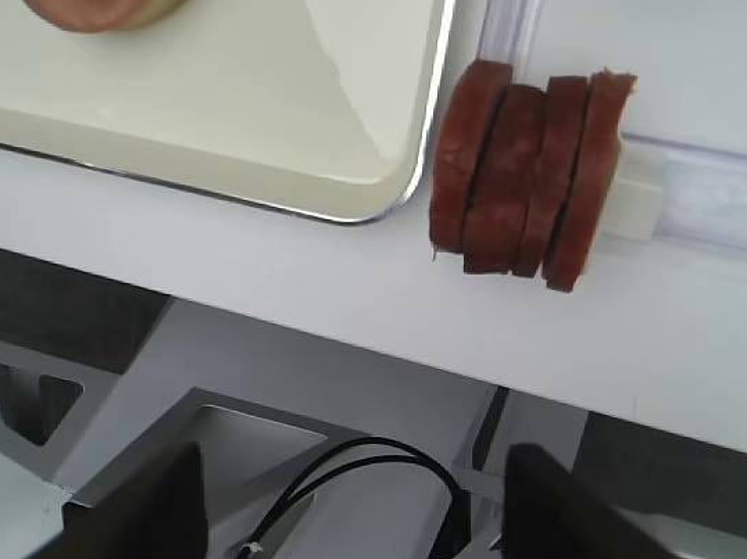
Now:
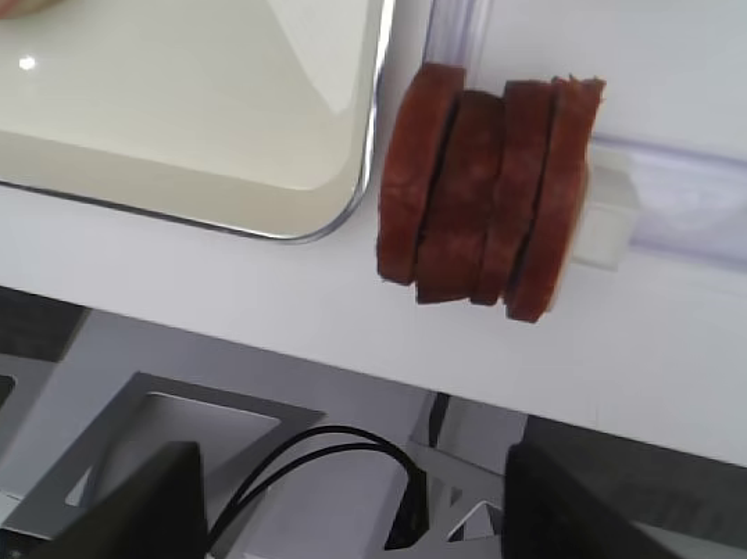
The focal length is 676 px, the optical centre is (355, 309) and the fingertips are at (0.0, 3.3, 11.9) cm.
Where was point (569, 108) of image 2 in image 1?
[604, 93]
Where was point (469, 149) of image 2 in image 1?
[515, 127]
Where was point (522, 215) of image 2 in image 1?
[560, 184]
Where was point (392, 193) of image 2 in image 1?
[444, 159]
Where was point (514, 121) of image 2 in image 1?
[555, 104]
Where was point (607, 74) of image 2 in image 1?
[639, 72]
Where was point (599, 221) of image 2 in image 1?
[631, 198]
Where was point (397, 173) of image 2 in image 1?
[449, 142]
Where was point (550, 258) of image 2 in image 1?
[585, 221]
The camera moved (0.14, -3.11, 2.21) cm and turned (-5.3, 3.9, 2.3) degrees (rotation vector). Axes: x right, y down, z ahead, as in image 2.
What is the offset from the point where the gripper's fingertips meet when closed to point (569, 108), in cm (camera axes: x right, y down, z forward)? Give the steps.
Match in image 1: (604, 93)
Lens distortion: small
With the camera's turn undone = (604, 93) rotated by (5.3, -3.9, -2.3) degrees = (550, 18)
Parallax in y = 18 - 108 = -90 px
Pixels from centre = 18 - 309 = -291 px
Depth = (focal length * move down - pixels from centre * move ahead) / parallax = (676 * (-3.11) - (-291) * 2.21) / (-90) = (-2102.36 - (-643.11)) / (-90) = -1459.25 / (-90) = 16.2 cm
Right of the camera = (x - centre x) * depth / focal length = (569 - 355) * 16.2 / 676 = 5.1 cm
Down from the camera = (y - centre y) * depth / focal length = (108 - 309) * 16.2 / 676 = -4.8 cm
From the fingertips = (right, down, depth) - fingertips = (5.1, -4.8, 16.2) - (0.0, 3.3, 11.9) = (5.1, -8.1, 4.3) cm
Is that point where the fingertips would close? no
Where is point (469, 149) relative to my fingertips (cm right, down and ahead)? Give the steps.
Match in image 1: (515, 127)
Lens distortion: small
With the camera's turn undone = (515, 127) rotated by (5.3, -3.9, -2.3) degrees = (462, 55)
Parallax in y = 55 - 149 = -94 px
Pixels from centre = 55 - 309 = -254 px
Depth = (focal length * move down - pixels from centre * move ahead) / parallax = (676 * (-3.11) - (-254) * 2.21) / (-94) = (-2102.36 - (-561.34)) / (-94) = -1541.02 / (-94) = 16.4 cm
Right of the camera = (x - centre x) * depth / focal length = (469 - 355) * 16.4 / 676 = 2.8 cm
Down from the camera = (y - centre y) * depth / focal length = (149 - 309) * 16.4 / 676 = -3.9 cm
From the fingertips = (right, down, depth) - fingertips = (2.8, -3.9, 16.4) - (0.0, 3.3, 11.9) = (2.8, -7.2, 4.5) cm
Is that point where the fingertips would close? no
